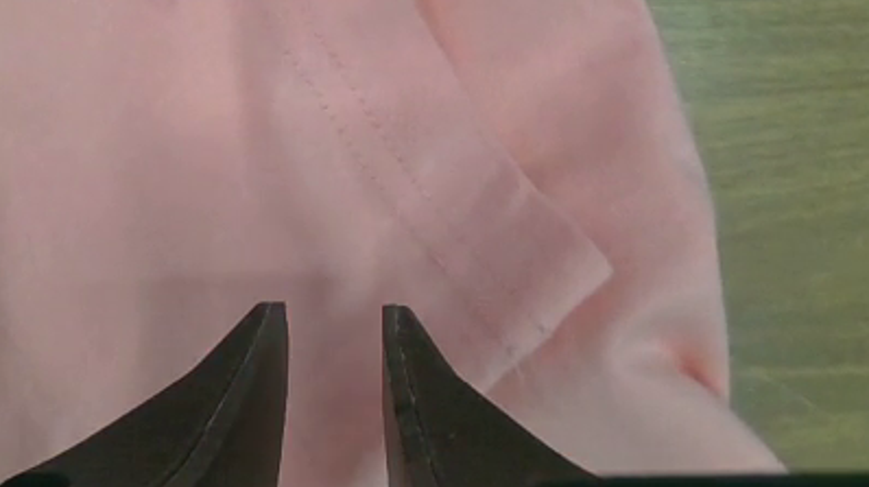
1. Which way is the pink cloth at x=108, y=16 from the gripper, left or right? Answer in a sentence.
In the photo, the pink cloth at x=108, y=16 is found to the left of the gripper.
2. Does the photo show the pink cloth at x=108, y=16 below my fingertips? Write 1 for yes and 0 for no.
0.
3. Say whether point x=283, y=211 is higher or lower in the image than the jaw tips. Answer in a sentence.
Point x=283, y=211 is higher in the image.
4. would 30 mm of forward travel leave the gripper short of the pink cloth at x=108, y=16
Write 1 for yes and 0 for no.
1
